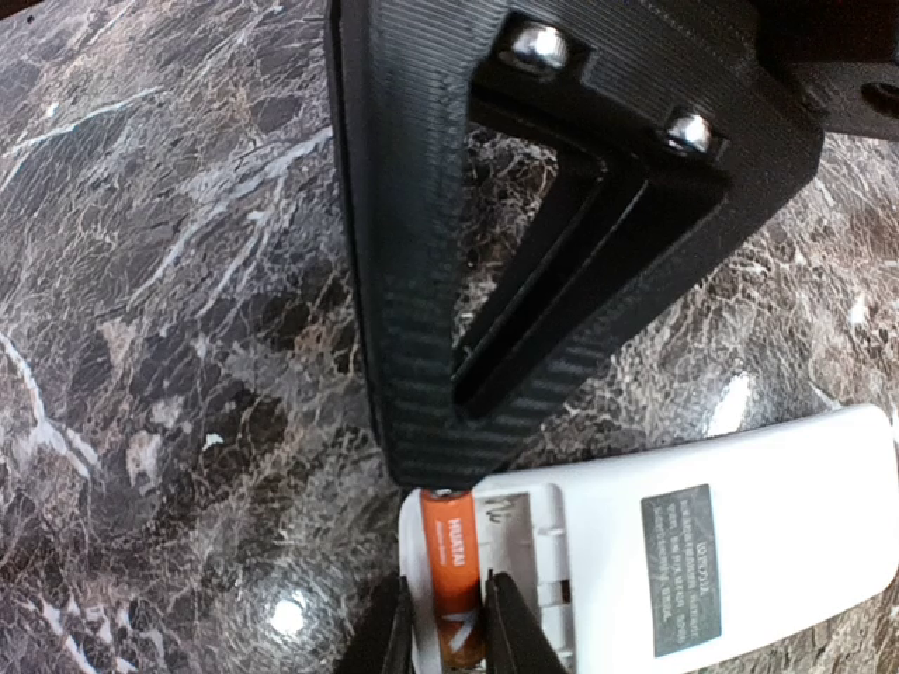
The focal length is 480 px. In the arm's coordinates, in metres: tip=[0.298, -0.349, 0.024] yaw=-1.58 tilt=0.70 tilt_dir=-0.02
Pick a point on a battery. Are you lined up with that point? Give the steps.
Battery: at (447, 513)
Spot straight below the gripper: (448, 582)
Error right in the picture: about 0.000 m
Error up in the picture: about 0.019 m
Picture right, in the arm's axes = (cos(yaw), sin(yaw)) = (cos(-1.58), sin(-1.58)) = (-0.009, -1.000)
Picture up, in the arm's axes = (-sin(yaw), cos(yaw)) = (1.000, -0.009)
Move = error right * picture right + error up * picture up = 0.000 * (-0.009, -1.000) + 0.019 * (1.000, -0.009) = (0.019, 0.000) m
Target = tip + move = (0.298, -0.349) + (0.019, 0.000) = (0.317, -0.349) m
Distance to move = sqrt(0.019^2 + 0.000^2) = 0.019 m
Lined up (within 0.02 m)? 0.019 < 0.02, so yes
